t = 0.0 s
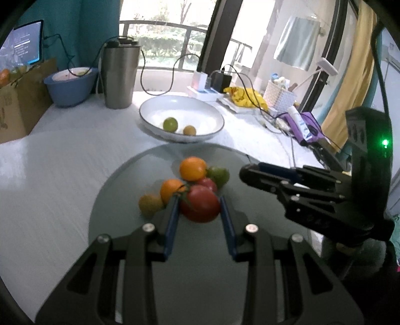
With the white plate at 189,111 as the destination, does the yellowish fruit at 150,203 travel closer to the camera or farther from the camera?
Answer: Farther.
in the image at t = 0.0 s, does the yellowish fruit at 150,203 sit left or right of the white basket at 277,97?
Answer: Left.
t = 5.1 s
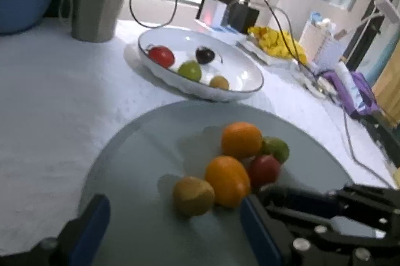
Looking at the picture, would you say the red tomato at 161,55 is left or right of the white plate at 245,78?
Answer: Left.
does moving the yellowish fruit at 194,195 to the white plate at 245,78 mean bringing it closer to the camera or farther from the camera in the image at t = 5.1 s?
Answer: Farther.
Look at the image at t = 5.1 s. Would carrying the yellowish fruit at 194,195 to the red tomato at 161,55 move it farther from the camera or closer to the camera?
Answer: Farther.
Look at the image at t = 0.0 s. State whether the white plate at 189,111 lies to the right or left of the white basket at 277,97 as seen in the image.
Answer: Left.
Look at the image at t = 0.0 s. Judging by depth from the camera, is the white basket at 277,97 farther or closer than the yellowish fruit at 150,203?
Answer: Farther.
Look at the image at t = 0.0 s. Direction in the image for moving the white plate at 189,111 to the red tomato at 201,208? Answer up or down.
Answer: Down.
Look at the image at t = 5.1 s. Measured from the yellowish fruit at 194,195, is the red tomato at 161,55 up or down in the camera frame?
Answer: Up.
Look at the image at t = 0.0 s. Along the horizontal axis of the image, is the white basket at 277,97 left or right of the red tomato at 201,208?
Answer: Right.
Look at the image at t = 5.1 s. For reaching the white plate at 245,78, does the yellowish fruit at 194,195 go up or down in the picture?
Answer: Up.
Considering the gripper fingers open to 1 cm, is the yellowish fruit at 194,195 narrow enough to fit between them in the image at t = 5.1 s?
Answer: No.
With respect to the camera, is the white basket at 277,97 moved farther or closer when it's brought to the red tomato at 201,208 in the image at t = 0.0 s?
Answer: Closer.
